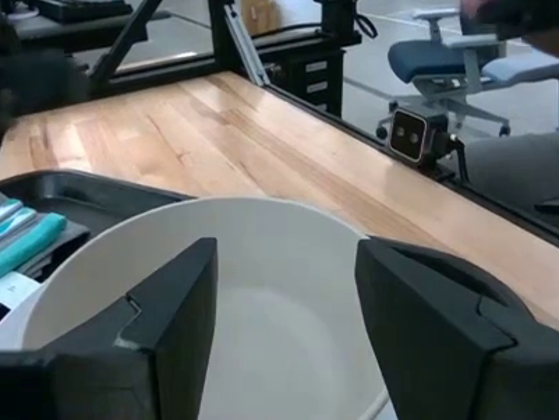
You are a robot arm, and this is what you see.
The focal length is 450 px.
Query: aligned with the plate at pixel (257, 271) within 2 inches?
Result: No
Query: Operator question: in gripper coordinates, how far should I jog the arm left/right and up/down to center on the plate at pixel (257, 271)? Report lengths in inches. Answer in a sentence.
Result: Shift 0.1 inches left and 4.2 inches down.
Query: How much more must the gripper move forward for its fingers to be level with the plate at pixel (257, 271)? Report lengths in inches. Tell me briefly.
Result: 6.6 inches along the approach axis.
